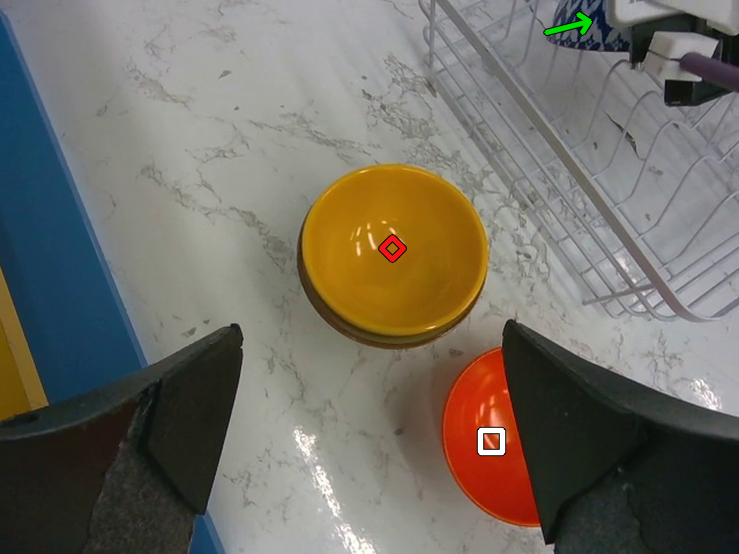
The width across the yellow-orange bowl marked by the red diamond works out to 11 cm.
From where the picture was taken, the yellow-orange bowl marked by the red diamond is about 30 cm away.
